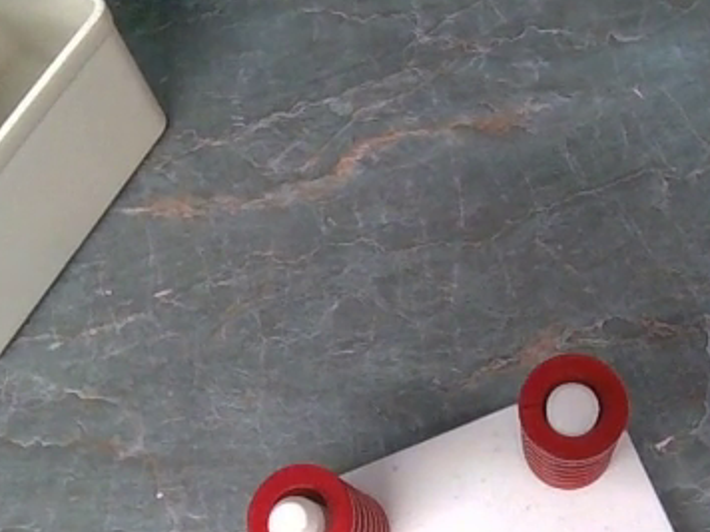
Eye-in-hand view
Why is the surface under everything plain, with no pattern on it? It isn't plain; the surface has a stone-like pattern with streaks and veins.
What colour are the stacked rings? The stacked rings are red.
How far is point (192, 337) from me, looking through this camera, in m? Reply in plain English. The distance between the camera and point (192, 337) comes out to 0.31 metres.
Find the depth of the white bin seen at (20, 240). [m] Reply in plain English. Relative to the camera, the white bin seen at (20, 240) sits at a depth of 0.30 metres.
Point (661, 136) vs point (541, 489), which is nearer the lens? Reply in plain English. In this photo, of point (661, 136) and point (541, 489), the one closer to the camera is point (541, 489).
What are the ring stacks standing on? A flat white base.
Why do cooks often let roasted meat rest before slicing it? Resting helps the meat keep more of its juices when it is cut.
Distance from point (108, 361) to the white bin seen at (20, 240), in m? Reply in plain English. A straight line from the white bin seen at (20, 240) to point (108, 361) would be 0.06 metres long.
